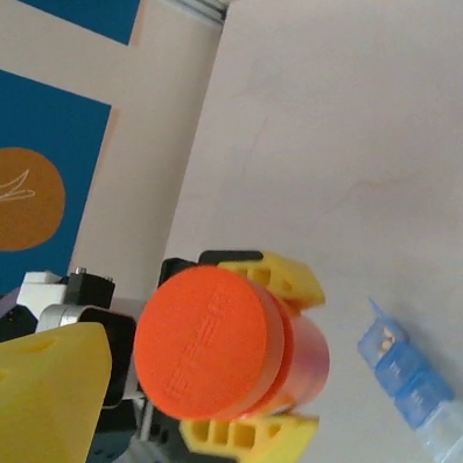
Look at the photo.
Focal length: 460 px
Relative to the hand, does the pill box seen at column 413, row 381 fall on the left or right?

right

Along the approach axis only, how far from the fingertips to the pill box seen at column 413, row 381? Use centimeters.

18.9

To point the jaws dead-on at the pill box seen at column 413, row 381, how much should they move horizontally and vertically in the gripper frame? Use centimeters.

9.3 right, then 23.6 down

